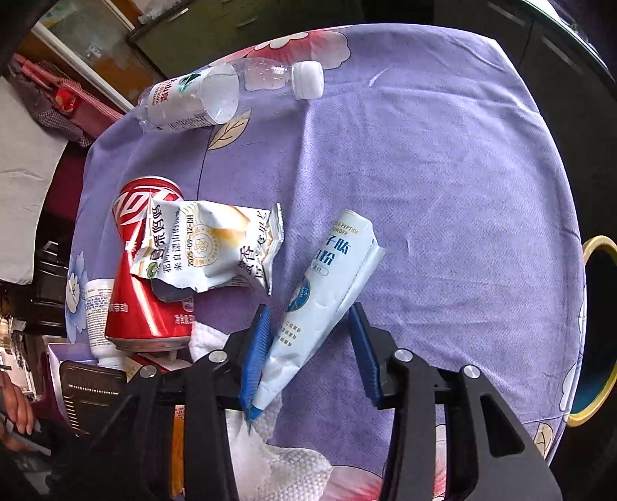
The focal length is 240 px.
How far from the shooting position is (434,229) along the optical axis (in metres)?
0.12

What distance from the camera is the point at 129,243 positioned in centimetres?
11.1

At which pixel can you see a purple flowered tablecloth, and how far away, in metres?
(443,173), 0.129 metres

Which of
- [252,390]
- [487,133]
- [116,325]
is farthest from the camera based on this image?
[487,133]

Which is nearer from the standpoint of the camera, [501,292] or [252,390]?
[252,390]

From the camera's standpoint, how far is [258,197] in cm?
15.9

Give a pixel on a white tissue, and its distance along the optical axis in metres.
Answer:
(269, 454), 0.112 metres

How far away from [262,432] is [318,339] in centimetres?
8.3

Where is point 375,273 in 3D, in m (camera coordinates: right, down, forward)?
(0.038, 0.011, 0.129)

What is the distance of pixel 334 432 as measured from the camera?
0.11 metres

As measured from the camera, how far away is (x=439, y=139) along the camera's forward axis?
0.13 meters

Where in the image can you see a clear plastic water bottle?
[216,92]

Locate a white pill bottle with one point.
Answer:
(98, 320)

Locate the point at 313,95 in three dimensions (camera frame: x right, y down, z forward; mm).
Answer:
(6, -123, 154)

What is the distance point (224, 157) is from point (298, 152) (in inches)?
2.58

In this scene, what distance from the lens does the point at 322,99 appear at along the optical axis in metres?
0.17

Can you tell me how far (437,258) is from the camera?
0.397 ft

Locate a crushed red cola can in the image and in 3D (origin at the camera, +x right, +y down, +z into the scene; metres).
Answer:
(142,292), at (-0.093, 0.022, 0.110)

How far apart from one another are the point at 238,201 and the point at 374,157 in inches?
3.91

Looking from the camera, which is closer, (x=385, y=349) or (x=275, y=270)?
(x=385, y=349)

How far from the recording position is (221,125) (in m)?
0.19

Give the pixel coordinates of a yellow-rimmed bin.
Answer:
(597, 328)

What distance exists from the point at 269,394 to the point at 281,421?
41 millimetres
